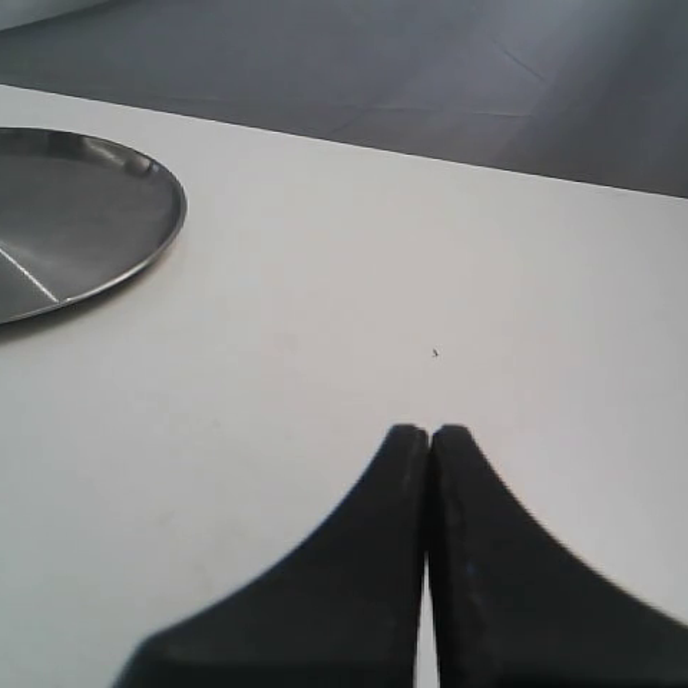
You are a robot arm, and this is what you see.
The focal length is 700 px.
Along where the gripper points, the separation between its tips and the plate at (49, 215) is 14.3in.
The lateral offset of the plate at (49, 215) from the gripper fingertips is 9.5in to the left.
